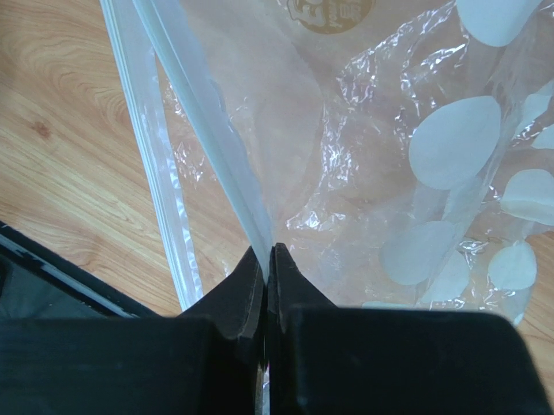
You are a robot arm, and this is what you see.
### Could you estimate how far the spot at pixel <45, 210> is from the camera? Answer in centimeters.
~33.4cm

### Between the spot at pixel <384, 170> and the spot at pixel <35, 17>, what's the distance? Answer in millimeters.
~274mm

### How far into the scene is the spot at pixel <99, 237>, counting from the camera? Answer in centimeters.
~33.4cm

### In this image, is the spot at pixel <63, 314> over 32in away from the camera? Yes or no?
no

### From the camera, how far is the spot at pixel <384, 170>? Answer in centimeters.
~25.5cm

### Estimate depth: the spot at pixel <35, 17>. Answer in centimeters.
~26.3cm

